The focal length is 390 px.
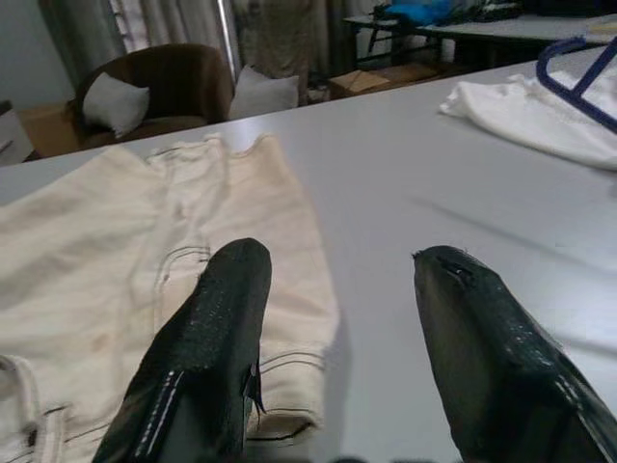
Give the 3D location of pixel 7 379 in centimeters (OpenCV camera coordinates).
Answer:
(-18.1, 9.0, 23.2)

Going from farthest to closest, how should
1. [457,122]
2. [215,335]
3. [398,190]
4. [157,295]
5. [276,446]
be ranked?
1. [457,122]
2. [398,190]
3. [157,295]
4. [276,446]
5. [215,335]

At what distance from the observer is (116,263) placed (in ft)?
1.024

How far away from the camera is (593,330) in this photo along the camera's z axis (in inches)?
9.07

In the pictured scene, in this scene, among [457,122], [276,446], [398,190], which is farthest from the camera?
[457,122]

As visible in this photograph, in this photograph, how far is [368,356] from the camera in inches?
9.25

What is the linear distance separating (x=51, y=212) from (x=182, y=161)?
17.0 cm

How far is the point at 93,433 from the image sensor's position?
199 millimetres

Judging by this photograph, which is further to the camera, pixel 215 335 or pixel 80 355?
pixel 80 355

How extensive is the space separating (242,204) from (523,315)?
36.4 cm

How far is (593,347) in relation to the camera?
0.722ft

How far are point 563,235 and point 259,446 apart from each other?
0.915 feet

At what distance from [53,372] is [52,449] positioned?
53 mm

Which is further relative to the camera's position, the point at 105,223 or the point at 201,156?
the point at 201,156

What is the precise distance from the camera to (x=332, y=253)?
33.0 cm

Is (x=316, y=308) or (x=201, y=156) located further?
(x=201, y=156)

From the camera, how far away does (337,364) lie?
23.3cm

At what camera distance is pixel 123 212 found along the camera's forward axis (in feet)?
1.183

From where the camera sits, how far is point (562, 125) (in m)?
0.478

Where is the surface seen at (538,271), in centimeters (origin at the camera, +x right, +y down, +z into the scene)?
(16.5, 3.0, 28.1)

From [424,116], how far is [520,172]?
0.762ft

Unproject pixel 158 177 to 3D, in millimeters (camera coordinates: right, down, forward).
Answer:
(-170, -59, 435)

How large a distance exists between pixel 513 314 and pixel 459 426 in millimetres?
27
